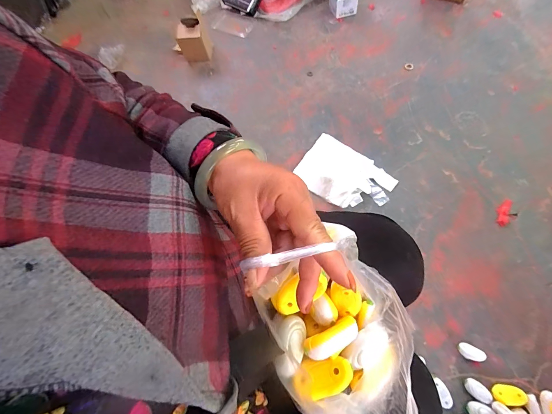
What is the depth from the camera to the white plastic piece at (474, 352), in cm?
61.7
